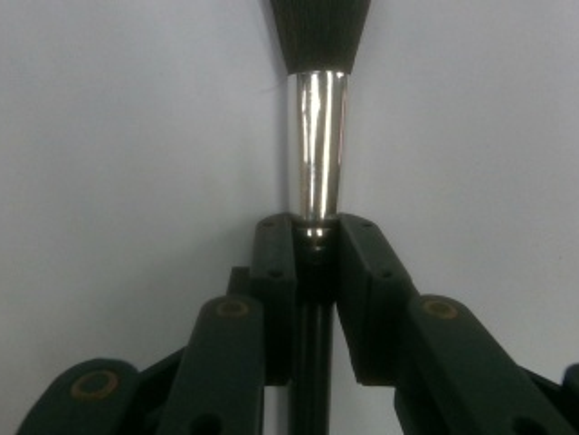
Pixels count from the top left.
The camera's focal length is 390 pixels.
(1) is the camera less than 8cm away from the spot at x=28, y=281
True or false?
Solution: false
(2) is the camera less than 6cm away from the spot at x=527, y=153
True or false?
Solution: false
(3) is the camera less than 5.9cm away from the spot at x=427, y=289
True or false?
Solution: false
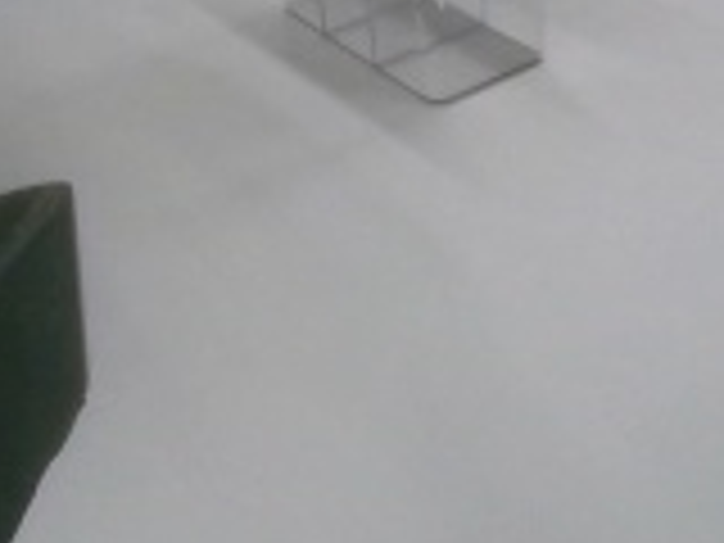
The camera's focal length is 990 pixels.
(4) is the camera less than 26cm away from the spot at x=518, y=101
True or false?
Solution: false
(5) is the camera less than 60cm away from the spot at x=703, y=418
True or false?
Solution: true
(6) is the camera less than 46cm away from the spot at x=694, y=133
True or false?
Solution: true
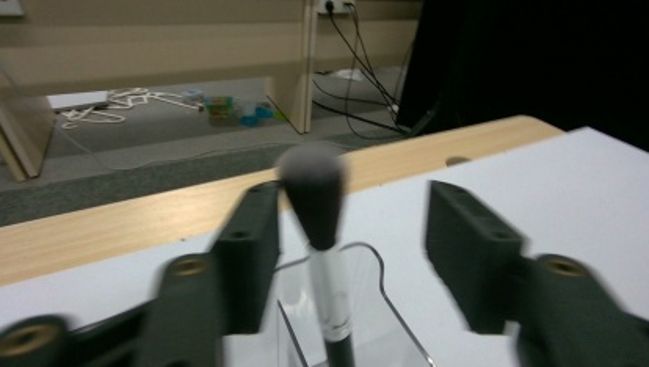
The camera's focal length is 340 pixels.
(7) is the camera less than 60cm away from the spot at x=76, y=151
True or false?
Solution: false
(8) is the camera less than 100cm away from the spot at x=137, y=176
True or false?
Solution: false
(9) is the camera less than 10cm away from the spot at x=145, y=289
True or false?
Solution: false
